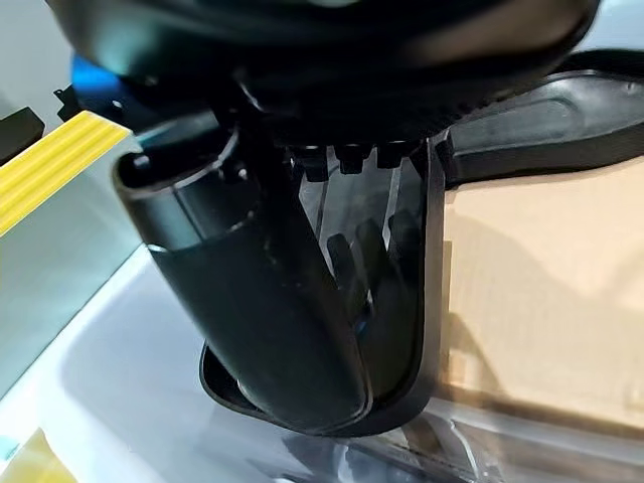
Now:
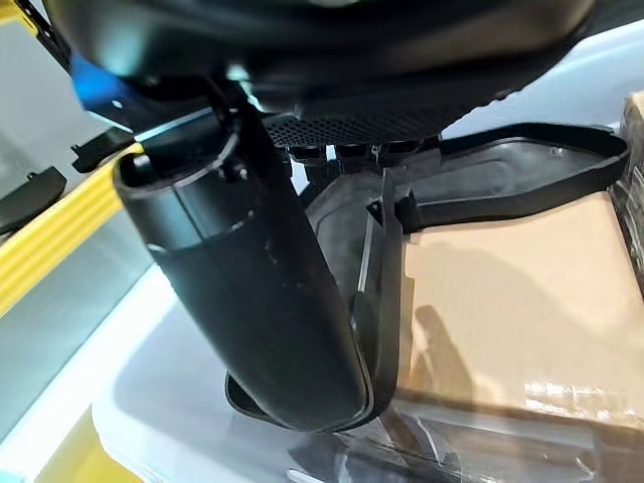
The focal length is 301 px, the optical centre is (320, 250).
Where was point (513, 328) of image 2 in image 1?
[588, 310]
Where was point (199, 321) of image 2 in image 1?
on the gripper
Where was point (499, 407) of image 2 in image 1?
[572, 415]
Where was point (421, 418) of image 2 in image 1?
[455, 421]
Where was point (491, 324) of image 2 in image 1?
[556, 304]
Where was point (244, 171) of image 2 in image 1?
on the gripper
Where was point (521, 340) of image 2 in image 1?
[600, 326]
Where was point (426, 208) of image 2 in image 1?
[465, 159]
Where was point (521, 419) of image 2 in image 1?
[603, 433]
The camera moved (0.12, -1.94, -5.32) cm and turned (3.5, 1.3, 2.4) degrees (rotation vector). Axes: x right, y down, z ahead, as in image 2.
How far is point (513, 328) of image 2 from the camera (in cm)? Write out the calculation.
Match in image 1: (588, 310)
Lens distortion: small
With the camera's turn undone = (588, 310) rotated by (-3.5, -1.3, -2.4) degrees = (582, 317)
Disparity in x = 582 - 513 = 69 px
Pixels from centre = 582 - 320 = 262 px
Depth = (focal length · move right - pixels from centre · move ahead) / disparity = (301 · 0.12 - 262 · (-5.32)) / 69 = (36.12 - (-1393.84)) / 69 = 1429.96 / 69 = 20.7 cm
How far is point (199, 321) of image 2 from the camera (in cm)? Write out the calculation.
Match in image 1: it moves with the camera, so can't triangulate
Estimated depth ≈ 6.3 cm
